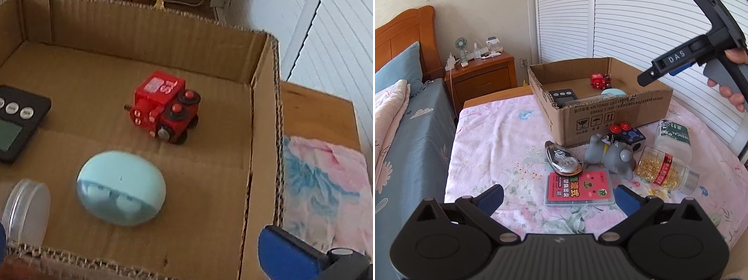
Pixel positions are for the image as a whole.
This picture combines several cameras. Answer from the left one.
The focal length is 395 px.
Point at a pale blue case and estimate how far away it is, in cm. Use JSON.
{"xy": [121, 187], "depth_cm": 25.4}
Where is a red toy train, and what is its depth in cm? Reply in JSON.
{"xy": [166, 108], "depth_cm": 30.4}
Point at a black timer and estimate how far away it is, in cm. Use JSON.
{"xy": [5, 124], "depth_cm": 29.8}
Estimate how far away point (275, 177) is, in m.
0.223
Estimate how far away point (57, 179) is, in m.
0.282
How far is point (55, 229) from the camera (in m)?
0.256
